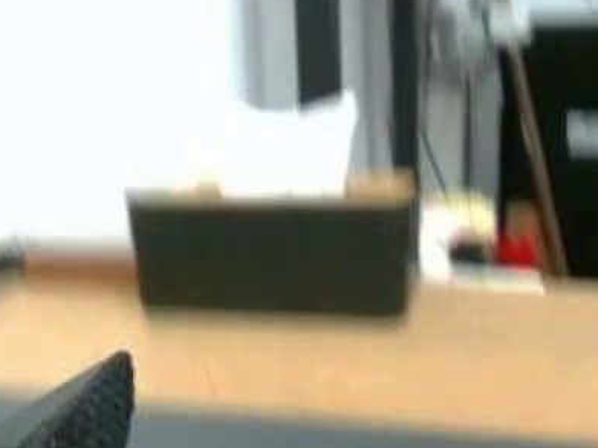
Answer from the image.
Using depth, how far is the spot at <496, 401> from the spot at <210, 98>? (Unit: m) roughly 0.601 meters
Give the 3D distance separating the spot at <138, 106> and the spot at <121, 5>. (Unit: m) roughly 0.088 meters
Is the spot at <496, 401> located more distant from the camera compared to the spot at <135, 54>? no
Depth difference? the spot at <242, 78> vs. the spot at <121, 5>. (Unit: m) roughly 0.144 meters
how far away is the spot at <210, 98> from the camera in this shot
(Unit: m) roughly 0.988 meters
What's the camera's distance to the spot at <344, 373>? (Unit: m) roughly 0.532 meters
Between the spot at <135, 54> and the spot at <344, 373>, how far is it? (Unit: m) roughly 0.518 meters
